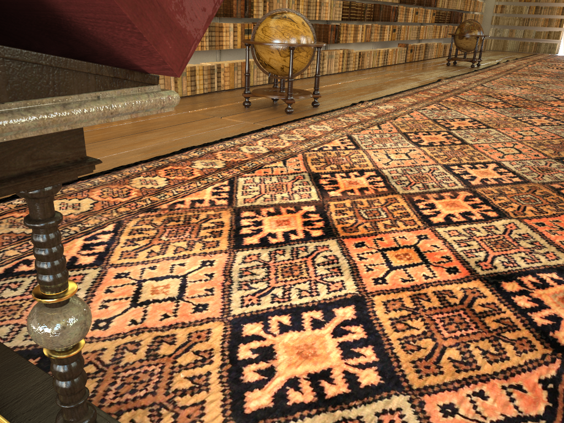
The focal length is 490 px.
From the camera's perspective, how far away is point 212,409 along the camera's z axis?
177 cm

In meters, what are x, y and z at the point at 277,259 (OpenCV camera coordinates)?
(-0.03, 0.22, 2.88)

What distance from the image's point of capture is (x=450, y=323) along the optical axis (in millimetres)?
2339

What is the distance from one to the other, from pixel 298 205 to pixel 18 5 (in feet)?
9.08

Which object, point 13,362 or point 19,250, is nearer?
point 13,362

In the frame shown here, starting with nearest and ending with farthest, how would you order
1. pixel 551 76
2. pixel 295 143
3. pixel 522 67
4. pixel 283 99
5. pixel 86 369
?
pixel 86 369 < pixel 295 143 < pixel 283 99 < pixel 551 76 < pixel 522 67

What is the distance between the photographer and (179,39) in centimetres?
102

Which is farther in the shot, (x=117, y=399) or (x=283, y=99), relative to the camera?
(x=283, y=99)

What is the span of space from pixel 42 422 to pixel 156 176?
2948 millimetres

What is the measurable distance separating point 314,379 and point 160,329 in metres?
0.74

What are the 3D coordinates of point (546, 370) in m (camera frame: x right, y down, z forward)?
(1.11, 0.63, 2.06)

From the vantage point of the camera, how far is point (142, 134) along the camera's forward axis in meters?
5.72

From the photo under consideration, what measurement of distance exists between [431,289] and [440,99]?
283 inches

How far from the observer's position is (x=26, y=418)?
148cm

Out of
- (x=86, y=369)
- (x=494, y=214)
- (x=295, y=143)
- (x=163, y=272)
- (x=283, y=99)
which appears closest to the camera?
(x=86, y=369)

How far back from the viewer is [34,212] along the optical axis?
1142 mm

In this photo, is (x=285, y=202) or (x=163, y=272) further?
(x=285, y=202)

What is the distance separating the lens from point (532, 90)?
10740 mm

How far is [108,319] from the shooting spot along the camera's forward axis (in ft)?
7.41

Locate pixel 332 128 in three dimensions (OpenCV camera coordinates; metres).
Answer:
(0.66, -1.21, 6.33)

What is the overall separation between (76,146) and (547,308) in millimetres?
2361

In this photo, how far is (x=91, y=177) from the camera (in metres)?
4.15

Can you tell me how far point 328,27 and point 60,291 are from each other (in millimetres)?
12366
